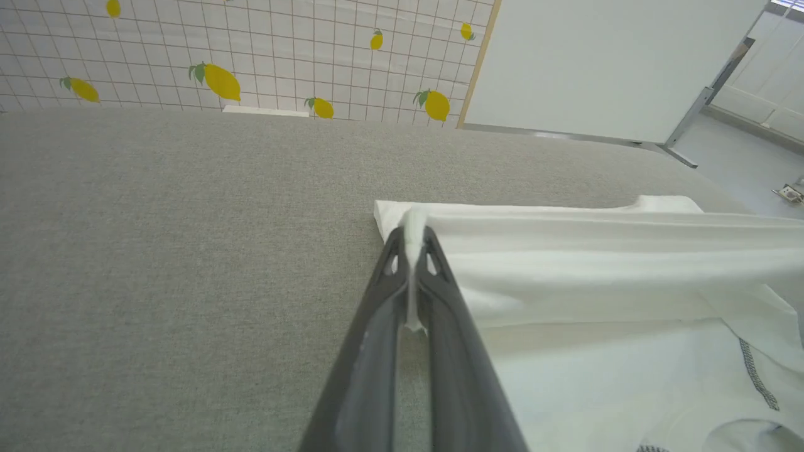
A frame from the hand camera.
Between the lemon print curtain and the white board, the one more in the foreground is the lemon print curtain.
